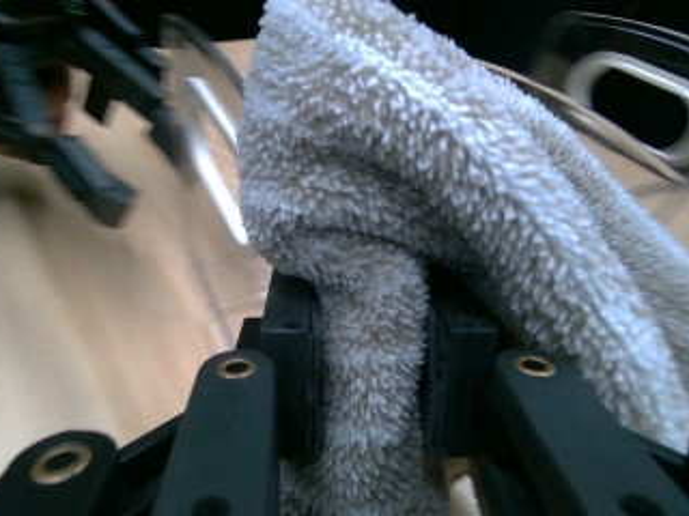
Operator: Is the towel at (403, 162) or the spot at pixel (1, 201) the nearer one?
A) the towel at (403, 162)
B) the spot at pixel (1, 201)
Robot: A) the towel at (403, 162)
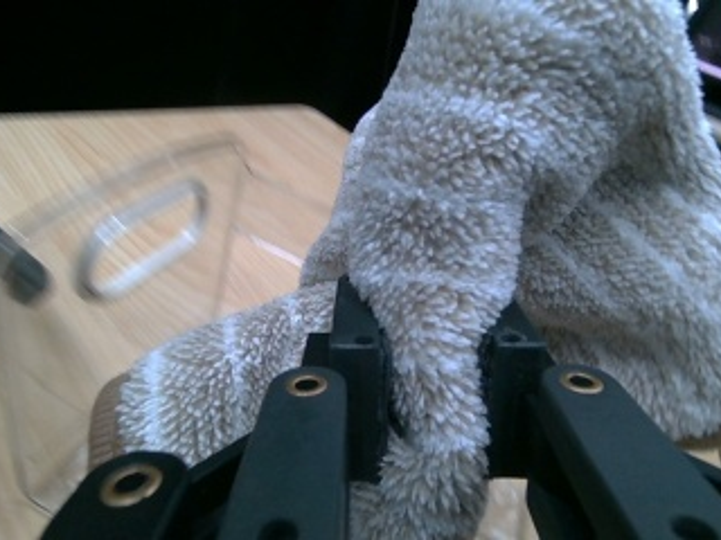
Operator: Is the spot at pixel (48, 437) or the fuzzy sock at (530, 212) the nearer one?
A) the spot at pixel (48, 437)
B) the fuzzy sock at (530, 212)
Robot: B) the fuzzy sock at (530, 212)
